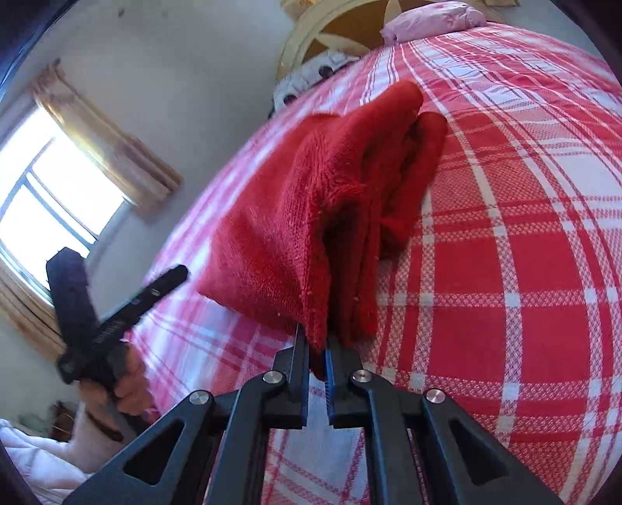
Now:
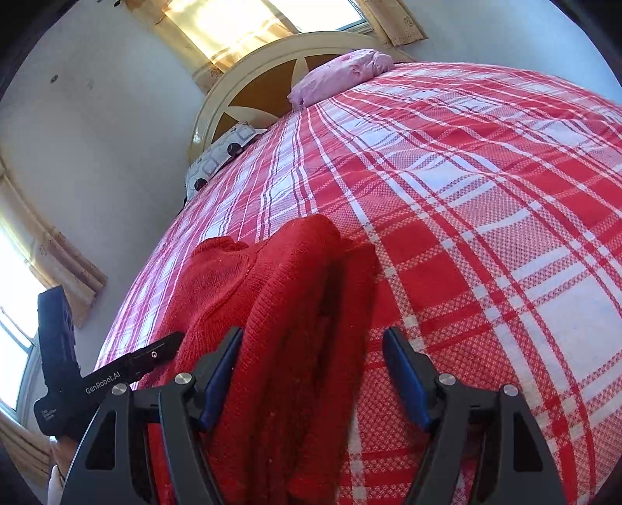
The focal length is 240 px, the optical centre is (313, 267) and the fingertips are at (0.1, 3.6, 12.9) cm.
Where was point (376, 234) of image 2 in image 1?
[452, 118]
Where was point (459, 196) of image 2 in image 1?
[512, 107]
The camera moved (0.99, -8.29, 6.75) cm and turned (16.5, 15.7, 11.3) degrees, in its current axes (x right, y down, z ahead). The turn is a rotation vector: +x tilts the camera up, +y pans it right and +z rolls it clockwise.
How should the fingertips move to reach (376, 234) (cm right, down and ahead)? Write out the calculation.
Same point in image 1: (452, 118)
Lens distortion: too large to triangulate
Depth: about 16.6 cm
Right of the camera: about 4.5 cm
Down from the camera: about -2.4 cm
From the fingertips = (right, down, depth) - fingertips = (4.5, -2.4, 16.6) - (0.1, 3.6, 12.9) = (4.4, -6.0, 3.7) cm
Is that point where the fingertips would close? no
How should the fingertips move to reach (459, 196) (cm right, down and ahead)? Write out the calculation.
Same point in image 1: (512, 107)
Lens distortion: too large to triangulate
Depth: about 14.2 cm
Right of the camera: about 10.4 cm
Down from the camera: about -5.1 cm
From the fingertips = (right, down, depth) - fingertips = (10.4, -5.1, 14.2) - (0.1, 3.6, 12.9) = (10.3, -8.7, 1.3) cm
Is that point where the fingertips would close? no
